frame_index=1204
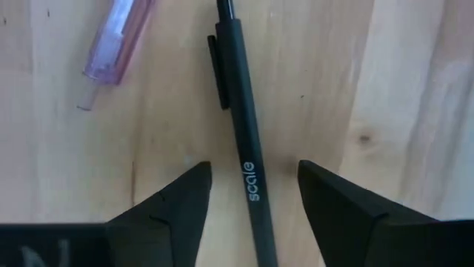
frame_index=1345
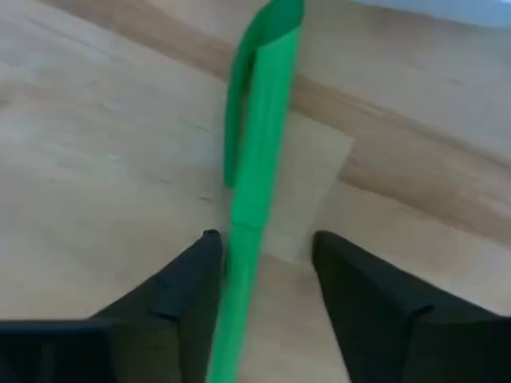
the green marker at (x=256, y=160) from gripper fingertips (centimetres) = 3.6
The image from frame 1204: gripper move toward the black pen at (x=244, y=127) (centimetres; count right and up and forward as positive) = (-0.7, 2.5, -0.6)
